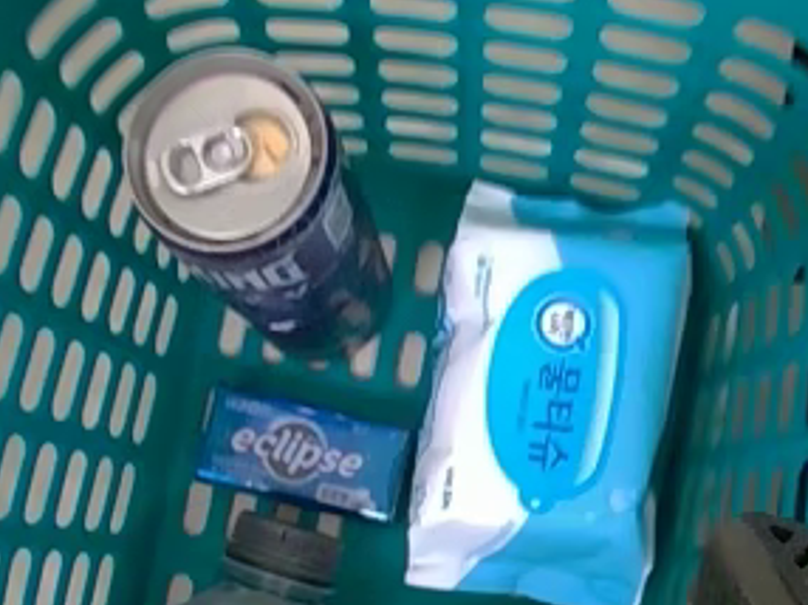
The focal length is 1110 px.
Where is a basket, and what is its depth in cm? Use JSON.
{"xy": [600, 7], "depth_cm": 30.2}
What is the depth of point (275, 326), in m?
0.364
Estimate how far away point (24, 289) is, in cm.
32.0
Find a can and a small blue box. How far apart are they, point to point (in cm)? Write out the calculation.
Can: at (235, 162), depth ≈ 28.5 cm
Small blue box: at (266, 445), depth ≈ 41.1 cm
Difference across the image ≈ 7.3 cm
Depth difference = 41.1 - 28.5 = 12.6 cm
Straight-line distance = √(difference across the image² + depth difference²) = √(7.3² + 12.6²) = 14.6 cm
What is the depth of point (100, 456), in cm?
38.0
